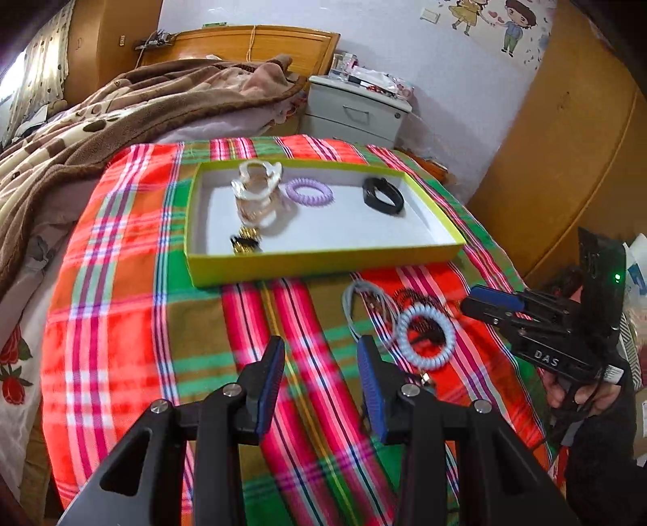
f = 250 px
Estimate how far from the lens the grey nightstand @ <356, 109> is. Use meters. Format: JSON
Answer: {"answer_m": 0.780}
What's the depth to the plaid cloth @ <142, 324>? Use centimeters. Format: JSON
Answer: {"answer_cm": 14.0}
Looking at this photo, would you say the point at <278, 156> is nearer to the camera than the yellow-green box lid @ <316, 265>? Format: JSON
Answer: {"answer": false}
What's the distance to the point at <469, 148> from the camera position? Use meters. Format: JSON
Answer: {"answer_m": 1.091}
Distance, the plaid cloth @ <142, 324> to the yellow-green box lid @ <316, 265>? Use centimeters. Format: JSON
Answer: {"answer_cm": 14.0}
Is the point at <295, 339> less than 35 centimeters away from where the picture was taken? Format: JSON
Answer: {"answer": true}
